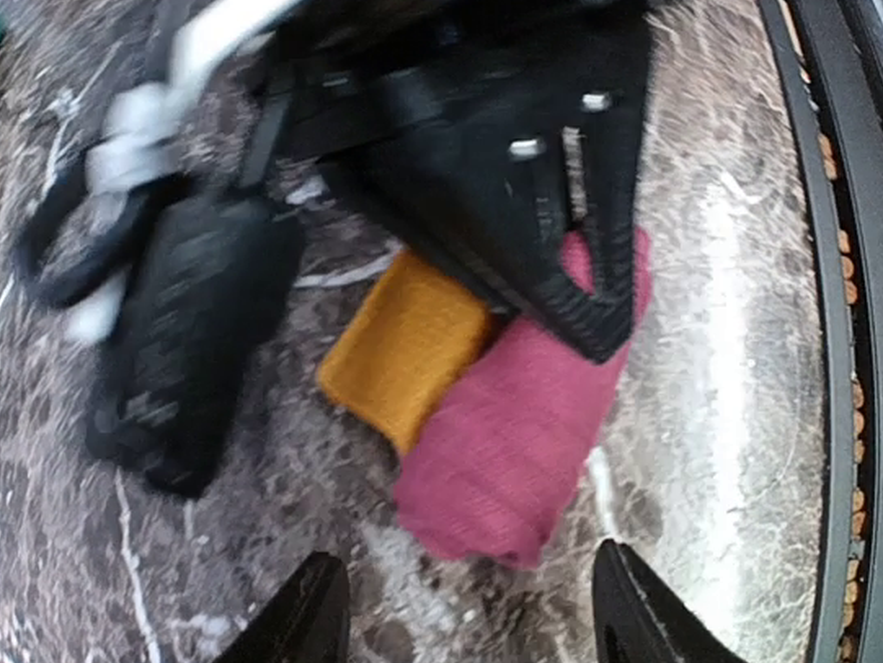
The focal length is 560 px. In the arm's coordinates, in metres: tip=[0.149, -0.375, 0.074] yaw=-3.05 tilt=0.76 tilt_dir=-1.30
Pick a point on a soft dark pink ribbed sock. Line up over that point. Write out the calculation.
Soft dark pink ribbed sock: at (492, 472)
Spot straight below the gripper: (488, 549)
Offset right in the image ≈ 0.002 m
Offset up in the image ≈ 0.018 m
Image right, in the arm's axes = (cos(yaw), sin(yaw)) = (cos(-3.05), sin(-3.05)) = (-0.996, -0.091)
Image up, in the arm's axes = (-sin(yaw), cos(yaw)) = (0.091, -0.996)
Move = offset right × image right + offset up × image up = 0.002 × (-0.996, -0.091) + 0.018 × (0.091, -0.996) = (0.000, -0.018) m
New position = tip + move = (0.149, -0.375) + (0.000, -0.018) = (0.149, -0.393) m
Distance to move = √(0.000² + (-0.018)²) = 0.018 m
Lined up before moving (within 0.02 m)? 0.018 < 0.02, so yes
